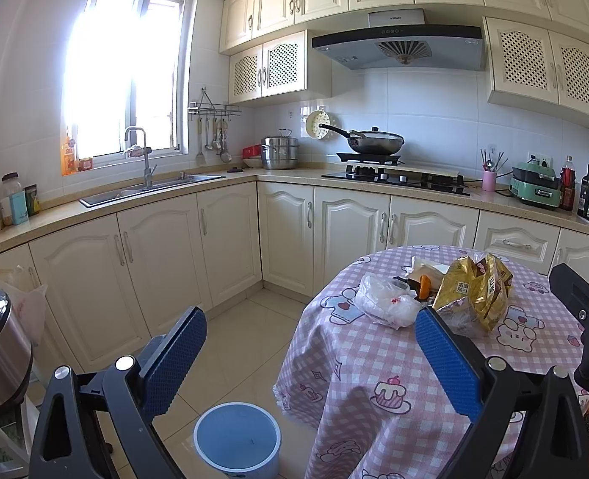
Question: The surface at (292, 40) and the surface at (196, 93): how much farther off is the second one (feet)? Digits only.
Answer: 0.8

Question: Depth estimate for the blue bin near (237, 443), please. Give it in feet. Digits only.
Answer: 2.2

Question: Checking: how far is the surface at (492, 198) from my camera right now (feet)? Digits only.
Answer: 3.0

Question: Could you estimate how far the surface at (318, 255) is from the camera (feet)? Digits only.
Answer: 4.7

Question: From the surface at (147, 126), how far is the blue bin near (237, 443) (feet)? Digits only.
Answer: 6.3

